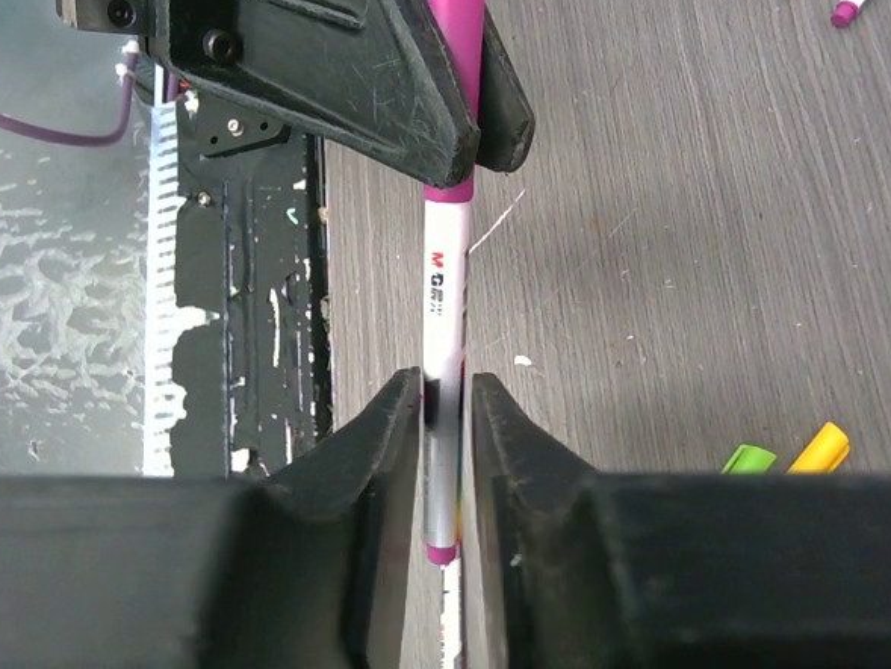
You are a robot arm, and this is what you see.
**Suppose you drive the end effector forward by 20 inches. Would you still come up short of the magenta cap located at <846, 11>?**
No.

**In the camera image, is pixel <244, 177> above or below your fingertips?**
Above.

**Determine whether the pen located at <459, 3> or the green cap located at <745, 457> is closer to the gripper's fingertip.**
The pen.

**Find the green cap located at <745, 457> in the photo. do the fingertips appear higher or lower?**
Higher.

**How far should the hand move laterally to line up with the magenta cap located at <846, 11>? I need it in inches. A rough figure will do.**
Right 8 inches.

